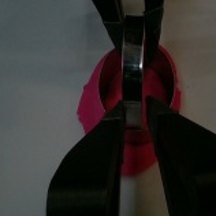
**Question:** If I'm looking through this camera, how far away is the spot at (x=93, y=138)? Roughly is fine. Reply in plain English.
**Answer:** 4 in or so.

**Question:** In terms of distance to the camera, which is greater: the spot at (x=59, y=214) or the spot at (x=192, y=71)? Reply in plain English.
**Answer:** The more distant is the spot at (x=192, y=71).

**Question:** distance from camera to the spot at (x=162, y=123)? Roughly is fine. Reply in plain English.
**Answer:** 4 in, roughly.

